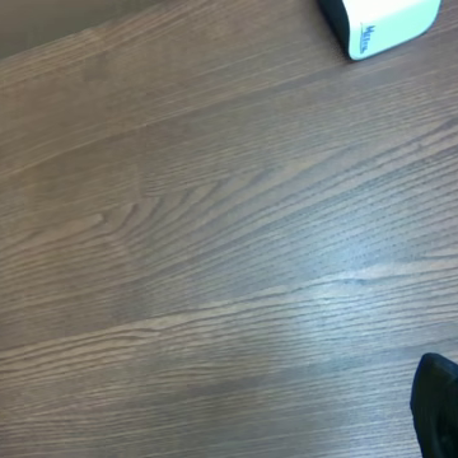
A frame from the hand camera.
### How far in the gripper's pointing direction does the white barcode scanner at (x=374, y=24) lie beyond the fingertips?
Still 36.6 cm.

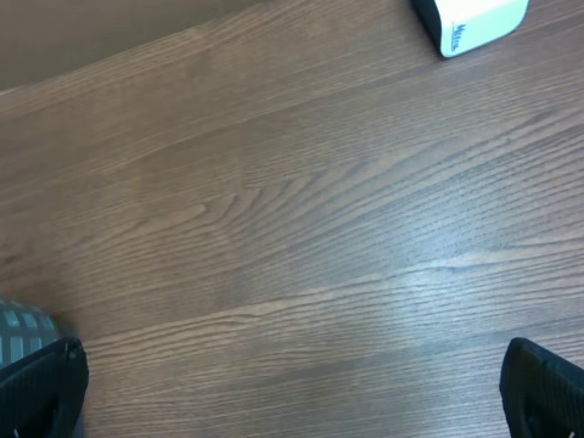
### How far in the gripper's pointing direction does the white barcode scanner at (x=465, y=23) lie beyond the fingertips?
Still 36.7 cm.

